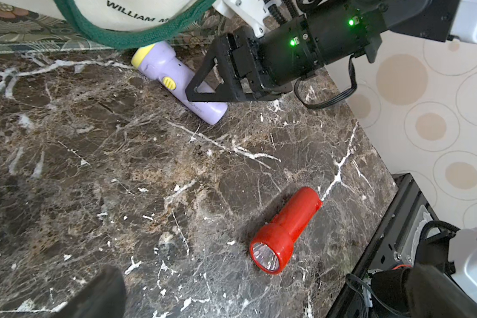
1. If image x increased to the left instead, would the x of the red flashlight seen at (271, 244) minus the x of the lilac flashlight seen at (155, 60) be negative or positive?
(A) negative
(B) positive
A
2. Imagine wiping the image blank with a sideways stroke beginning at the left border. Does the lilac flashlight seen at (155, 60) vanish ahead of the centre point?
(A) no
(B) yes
B
